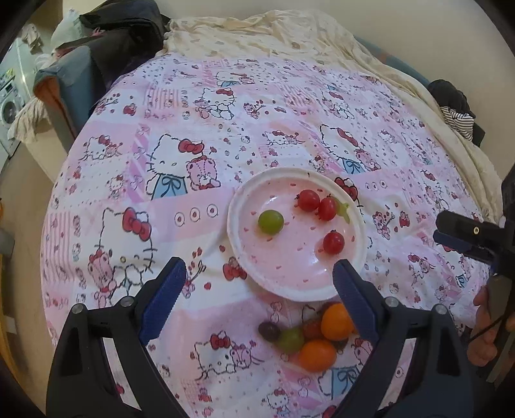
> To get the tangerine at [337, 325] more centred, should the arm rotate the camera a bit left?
No.
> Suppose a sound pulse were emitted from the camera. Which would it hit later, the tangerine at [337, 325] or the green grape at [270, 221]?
The green grape.
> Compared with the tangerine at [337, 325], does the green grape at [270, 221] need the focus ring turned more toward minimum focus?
No.
